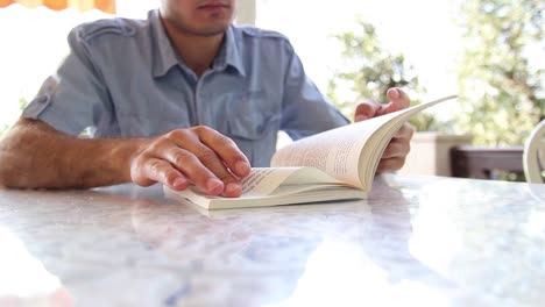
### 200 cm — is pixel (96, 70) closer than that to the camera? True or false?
True.

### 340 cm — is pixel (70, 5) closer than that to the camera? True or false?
True.

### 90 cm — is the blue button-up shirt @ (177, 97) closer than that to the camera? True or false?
False.

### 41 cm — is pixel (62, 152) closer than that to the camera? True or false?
False.

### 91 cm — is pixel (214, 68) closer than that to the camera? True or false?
False.

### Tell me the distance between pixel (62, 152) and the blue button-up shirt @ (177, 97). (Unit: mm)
283 mm or so.

